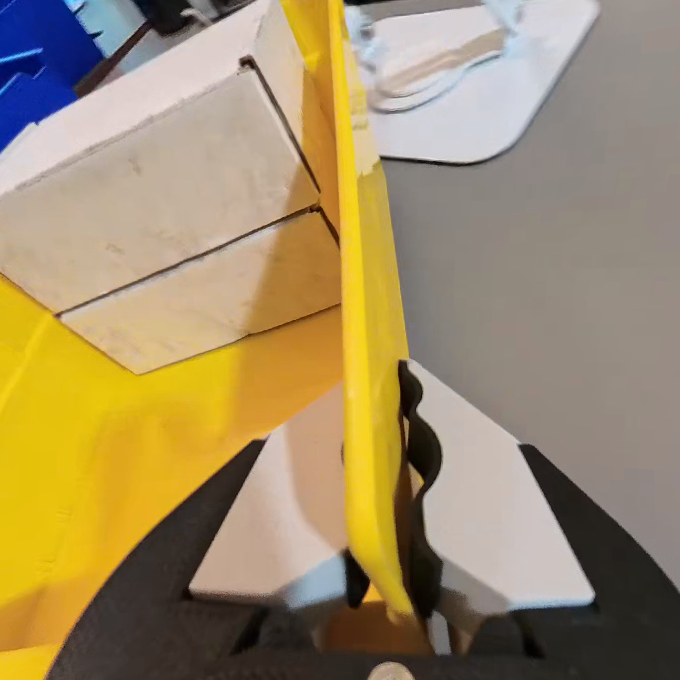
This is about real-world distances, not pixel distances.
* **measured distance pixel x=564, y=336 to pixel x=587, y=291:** 3 cm.
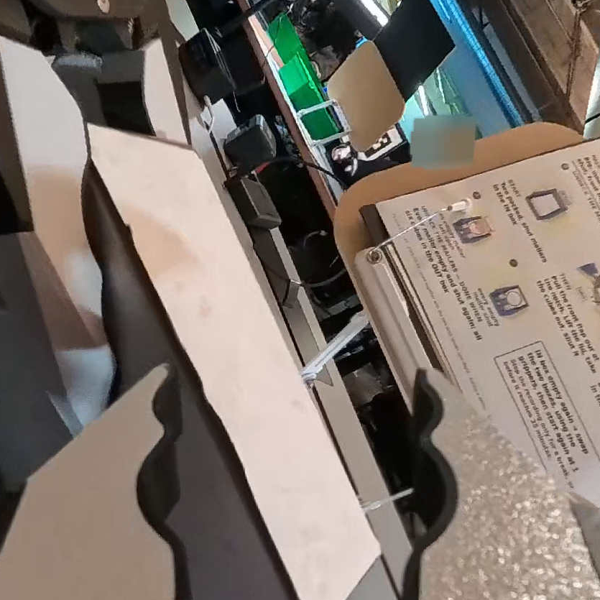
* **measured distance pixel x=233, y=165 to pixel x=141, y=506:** 79 cm.
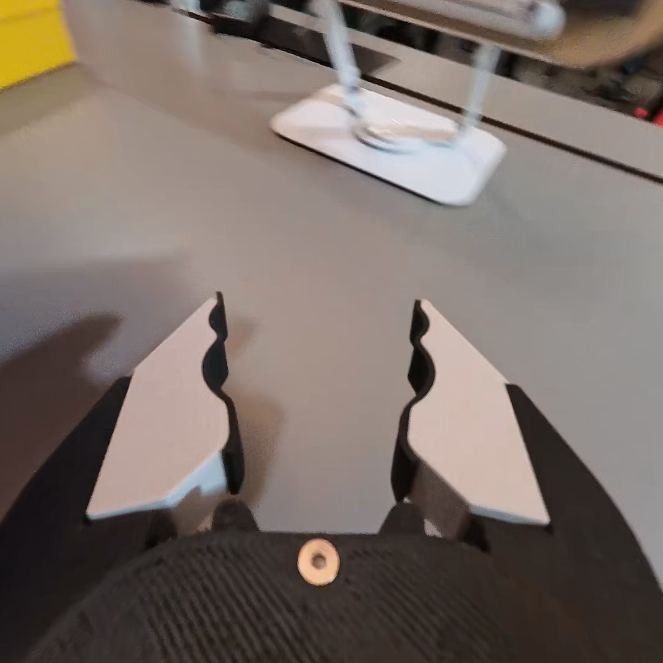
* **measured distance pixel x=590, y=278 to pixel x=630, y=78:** 357 cm.
